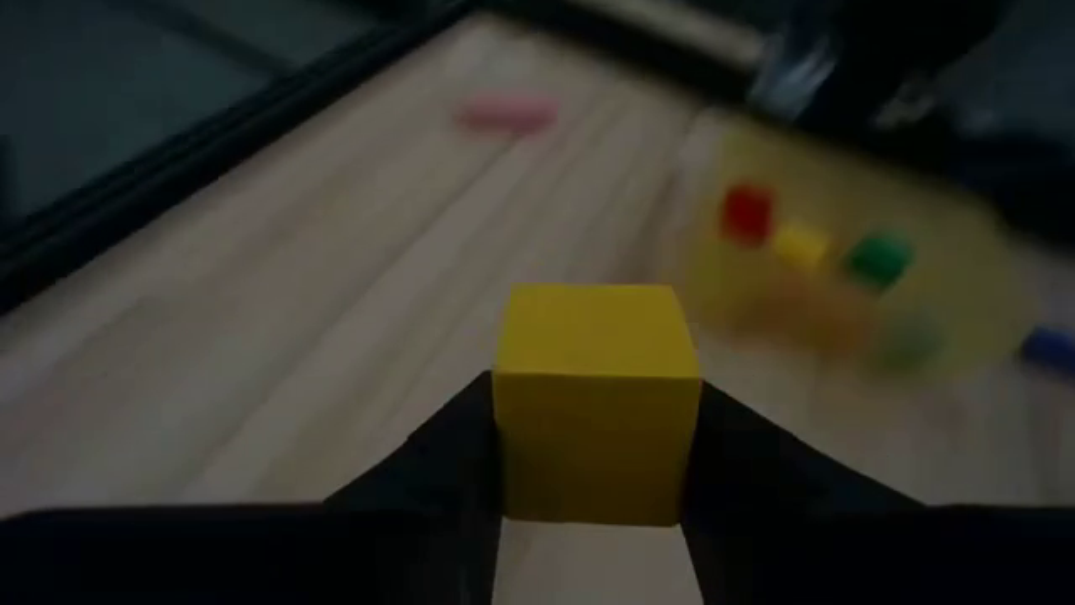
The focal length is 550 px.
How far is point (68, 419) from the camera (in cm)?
24.2
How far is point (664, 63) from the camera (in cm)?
51.0
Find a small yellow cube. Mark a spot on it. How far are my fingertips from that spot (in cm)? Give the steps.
Where the fingertips would meet: pixel (592, 402), depth ~ 11.0 cm
Small yellow cube: pixel (597, 400), depth ~ 8.1 cm
Forward = object depth - fingertip depth = 8.1 - 11.0 = -2.9 cm
Right of the fingertips ~ -0.2 cm
Down from the fingertips ~ -0.5 cm
Total distance = sqrt(forward**2 + right**2 + down**2) = sqrt((-2.9)**2 + (-0.2)**2 + (-0.5)**2) = 2.9 cm
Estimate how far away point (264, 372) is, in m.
0.271
